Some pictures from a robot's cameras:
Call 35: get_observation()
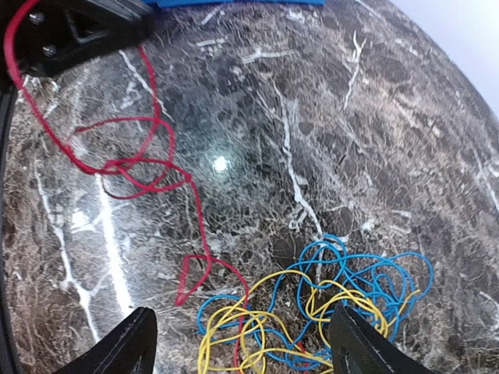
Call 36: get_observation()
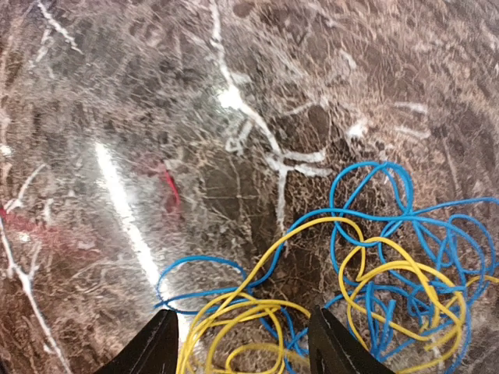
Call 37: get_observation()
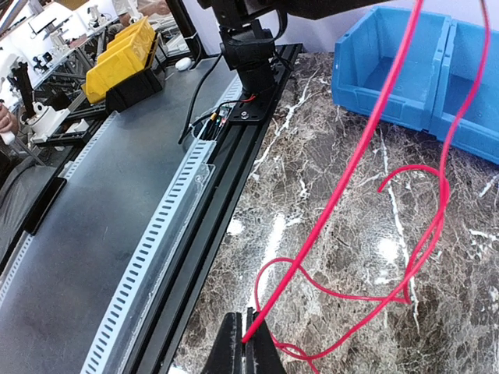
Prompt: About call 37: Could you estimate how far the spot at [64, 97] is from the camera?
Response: About 108 in.

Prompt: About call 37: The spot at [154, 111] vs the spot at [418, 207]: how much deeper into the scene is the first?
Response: About 13 in.

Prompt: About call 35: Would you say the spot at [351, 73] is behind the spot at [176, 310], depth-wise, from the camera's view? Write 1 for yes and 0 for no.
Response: 1

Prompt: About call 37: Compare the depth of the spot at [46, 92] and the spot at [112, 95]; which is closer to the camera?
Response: The spot at [112, 95].

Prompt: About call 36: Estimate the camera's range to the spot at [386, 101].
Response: About 5 in.

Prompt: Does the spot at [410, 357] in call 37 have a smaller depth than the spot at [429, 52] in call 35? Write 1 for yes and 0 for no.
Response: 1

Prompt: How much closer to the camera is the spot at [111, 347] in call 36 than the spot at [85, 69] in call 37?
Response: 105 in.

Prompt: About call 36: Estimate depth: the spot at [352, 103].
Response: About 5 in.

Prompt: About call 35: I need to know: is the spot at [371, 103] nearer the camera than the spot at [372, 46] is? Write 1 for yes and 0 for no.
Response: 1

